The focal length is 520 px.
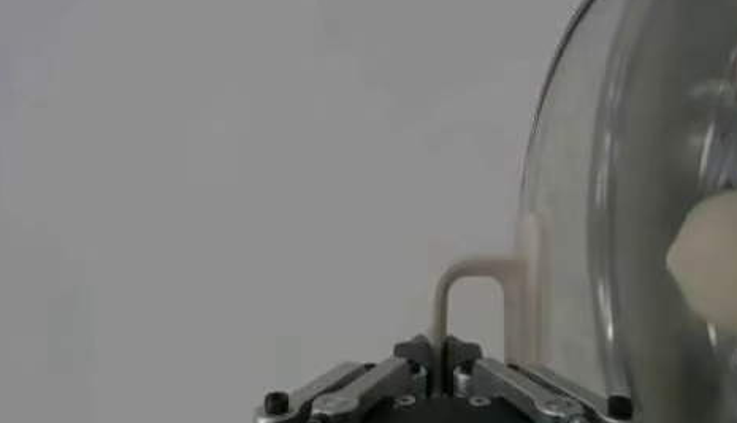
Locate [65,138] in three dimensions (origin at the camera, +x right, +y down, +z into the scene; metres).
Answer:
(-0.287, -0.069, 0.516)

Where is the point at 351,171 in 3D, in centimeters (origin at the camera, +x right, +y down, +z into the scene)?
(-1.6, -3.7, 49.7)

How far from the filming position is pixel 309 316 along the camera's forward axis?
48.9cm

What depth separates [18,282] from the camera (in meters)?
0.513

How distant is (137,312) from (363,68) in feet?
1.036

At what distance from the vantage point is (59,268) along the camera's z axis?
1.677 ft

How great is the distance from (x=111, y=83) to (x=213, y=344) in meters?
0.267

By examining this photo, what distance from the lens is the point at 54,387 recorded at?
1.658 ft

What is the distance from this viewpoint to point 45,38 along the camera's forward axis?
0.522 metres

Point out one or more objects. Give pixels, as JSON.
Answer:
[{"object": "glass lid", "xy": [641, 216]}]

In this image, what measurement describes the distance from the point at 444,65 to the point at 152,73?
28.0cm

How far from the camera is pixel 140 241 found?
50.8 centimetres

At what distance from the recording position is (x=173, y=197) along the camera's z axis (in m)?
0.507

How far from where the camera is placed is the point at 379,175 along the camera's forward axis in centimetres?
49.6

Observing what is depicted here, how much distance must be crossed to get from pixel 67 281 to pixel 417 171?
34.8 centimetres
